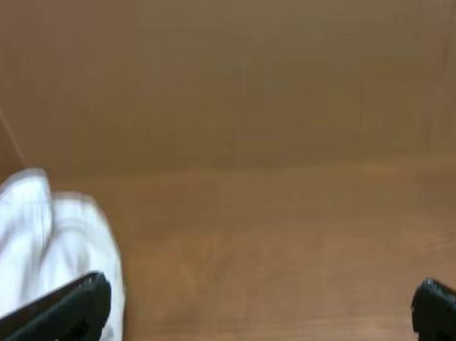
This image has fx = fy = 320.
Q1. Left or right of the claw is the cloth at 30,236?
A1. Left

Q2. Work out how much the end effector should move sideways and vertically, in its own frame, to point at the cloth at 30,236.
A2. Left by 235mm, then down by 120mm

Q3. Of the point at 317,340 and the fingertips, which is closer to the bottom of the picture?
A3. The point at 317,340

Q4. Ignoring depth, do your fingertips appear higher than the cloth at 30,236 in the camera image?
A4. No

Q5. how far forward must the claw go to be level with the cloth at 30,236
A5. Approx. 189mm

